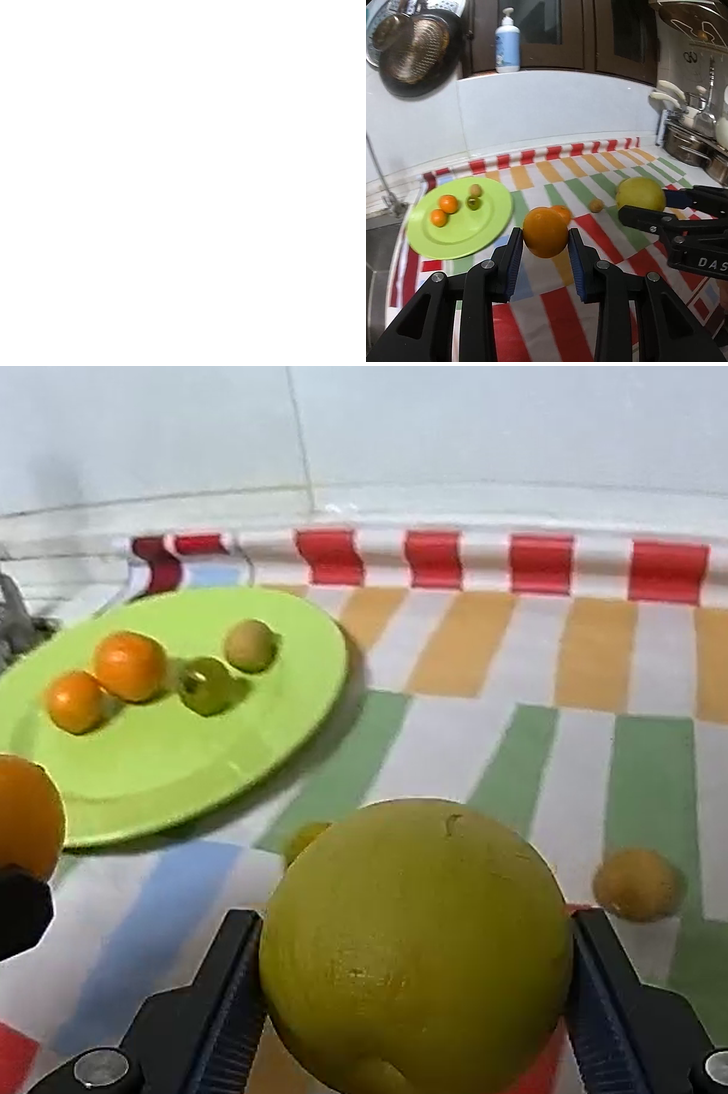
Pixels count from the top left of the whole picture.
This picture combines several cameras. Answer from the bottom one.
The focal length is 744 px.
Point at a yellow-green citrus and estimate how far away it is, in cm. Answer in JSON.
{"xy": [414, 955], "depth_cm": 9.4}
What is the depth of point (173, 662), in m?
0.41
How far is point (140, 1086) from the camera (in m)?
0.07
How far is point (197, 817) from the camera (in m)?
0.31
